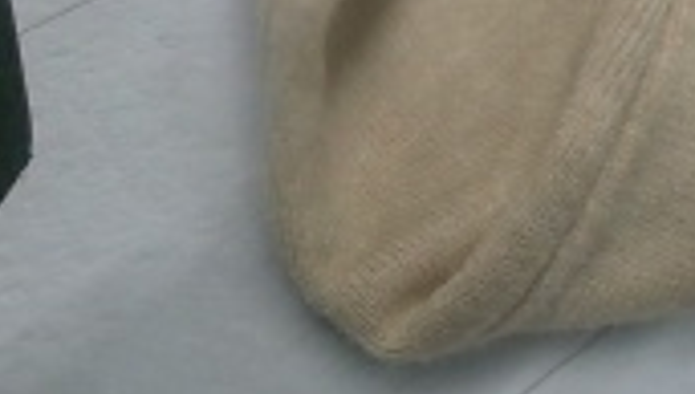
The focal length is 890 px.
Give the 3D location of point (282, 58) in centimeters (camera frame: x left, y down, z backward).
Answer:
(1.0, -2.2, -14.1)

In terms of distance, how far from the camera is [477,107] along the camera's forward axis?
14.2 centimetres

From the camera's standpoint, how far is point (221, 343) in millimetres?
128

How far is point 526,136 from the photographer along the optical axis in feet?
0.463

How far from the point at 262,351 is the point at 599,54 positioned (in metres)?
0.070

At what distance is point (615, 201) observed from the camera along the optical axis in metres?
0.138

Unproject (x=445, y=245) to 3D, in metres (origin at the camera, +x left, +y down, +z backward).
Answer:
(-0.014, 0.007, -0.132)

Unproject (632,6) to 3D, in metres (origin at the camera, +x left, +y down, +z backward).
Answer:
(-0.046, -0.031, -0.141)

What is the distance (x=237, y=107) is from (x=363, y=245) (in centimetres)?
3.0

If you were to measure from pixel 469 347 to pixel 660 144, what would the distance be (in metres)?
0.047

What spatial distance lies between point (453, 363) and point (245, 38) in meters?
0.061

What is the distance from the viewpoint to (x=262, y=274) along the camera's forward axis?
0.132 m

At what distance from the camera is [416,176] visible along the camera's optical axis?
13.6cm

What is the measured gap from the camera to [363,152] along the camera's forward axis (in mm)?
137

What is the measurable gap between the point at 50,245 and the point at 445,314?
0.058 m

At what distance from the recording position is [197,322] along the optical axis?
0.129 metres

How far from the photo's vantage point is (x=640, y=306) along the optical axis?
0.428ft

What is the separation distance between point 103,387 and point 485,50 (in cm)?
7.9
